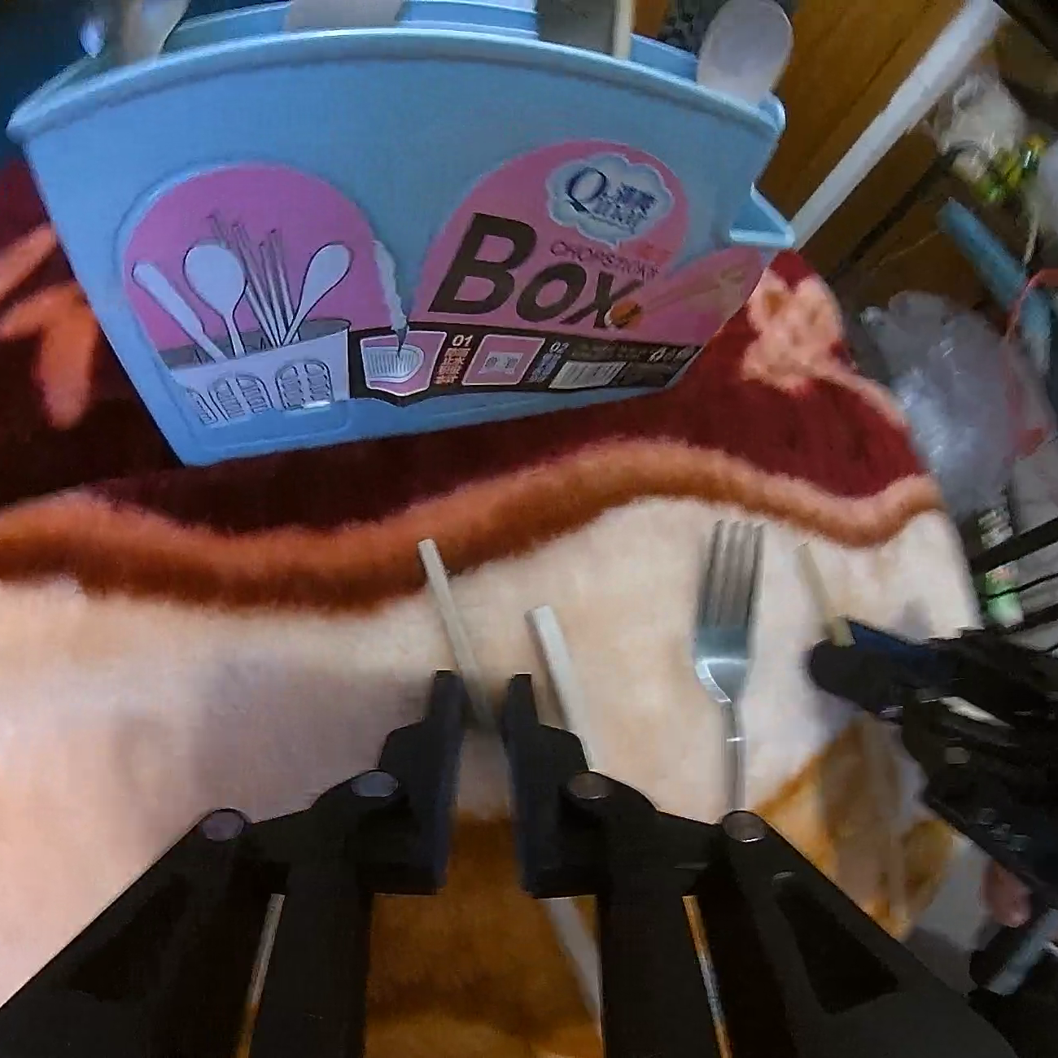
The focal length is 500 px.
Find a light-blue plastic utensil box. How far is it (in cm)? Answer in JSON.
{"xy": [433, 148], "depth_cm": 6.2}
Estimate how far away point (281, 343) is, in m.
0.095
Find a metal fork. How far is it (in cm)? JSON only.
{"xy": [727, 596], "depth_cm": 14.8}
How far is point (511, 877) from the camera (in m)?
0.111
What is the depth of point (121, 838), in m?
0.089
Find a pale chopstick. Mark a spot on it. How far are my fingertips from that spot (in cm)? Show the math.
Where the fingertips would meet: at (487, 688), depth ≈ 13.1 cm
Pale chopstick: at (428, 553), depth ≈ 13.0 cm
Ahead = object depth - fingertip depth = 13.0 - 13.1 = -0.1 cm
Right of the fingertips ≈ -1.5 cm
Down from the fingertips ≈ -3.6 cm
Straight-line distance = √(ahead² + right² + down²) = √((-0.1)² + (-1.5)² + (-3.6)²) = 3.9 cm
